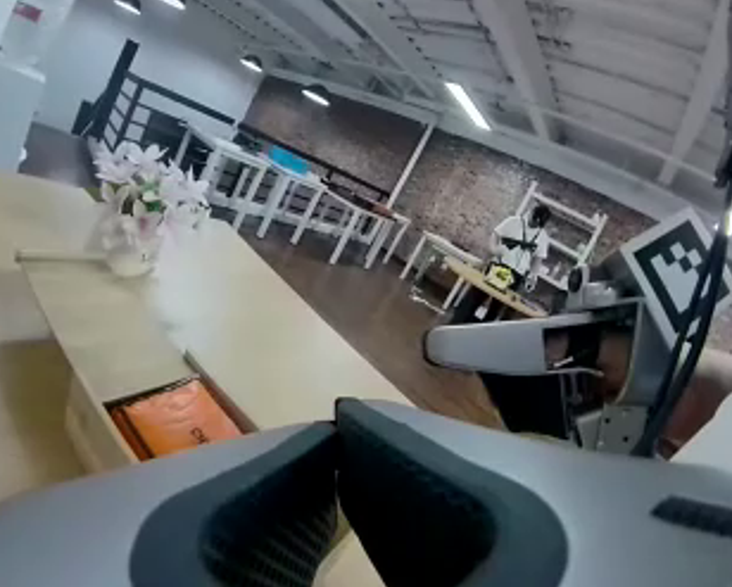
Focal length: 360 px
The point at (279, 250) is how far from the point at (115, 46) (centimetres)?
390.0 centimetres

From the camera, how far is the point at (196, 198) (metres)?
0.514 metres

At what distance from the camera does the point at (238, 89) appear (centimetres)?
434.0 centimetres

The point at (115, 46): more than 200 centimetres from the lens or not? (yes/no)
yes

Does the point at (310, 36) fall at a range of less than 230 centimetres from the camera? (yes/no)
no

